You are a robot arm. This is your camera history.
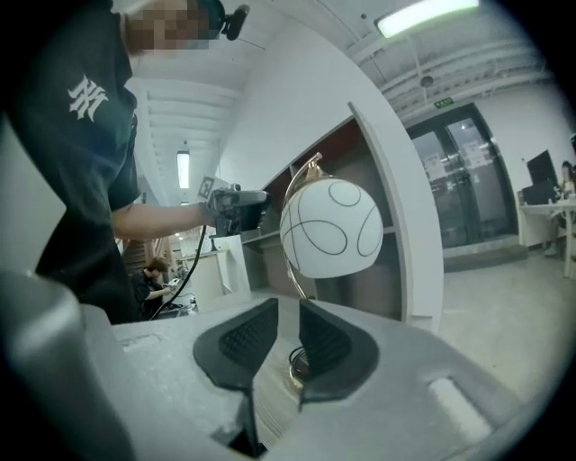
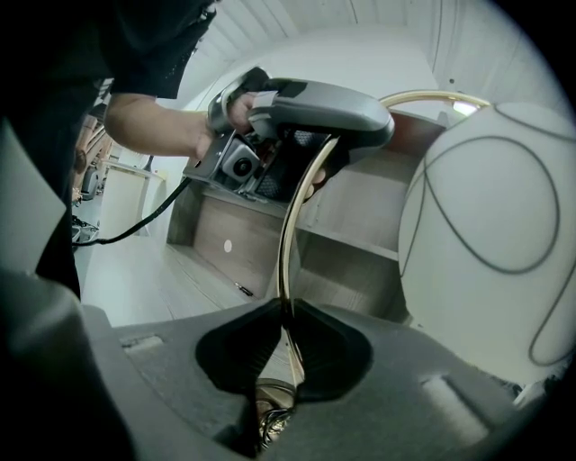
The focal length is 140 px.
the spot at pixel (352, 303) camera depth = 295 millimetres
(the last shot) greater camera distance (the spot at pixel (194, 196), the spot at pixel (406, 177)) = The spot at pixel (194, 196)
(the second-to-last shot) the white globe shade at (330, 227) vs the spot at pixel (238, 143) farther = The spot at pixel (238, 143)
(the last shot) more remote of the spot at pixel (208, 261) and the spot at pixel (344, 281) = The spot at pixel (208, 261)
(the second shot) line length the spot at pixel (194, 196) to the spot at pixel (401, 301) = 872 millimetres
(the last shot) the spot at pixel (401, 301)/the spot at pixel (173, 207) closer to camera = The spot at pixel (401, 301)
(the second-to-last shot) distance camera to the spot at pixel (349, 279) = 451 millimetres
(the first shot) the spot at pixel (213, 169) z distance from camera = 2155 millimetres
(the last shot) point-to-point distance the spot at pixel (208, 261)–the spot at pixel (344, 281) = 543 millimetres
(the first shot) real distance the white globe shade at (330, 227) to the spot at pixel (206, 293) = 1475 millimetres
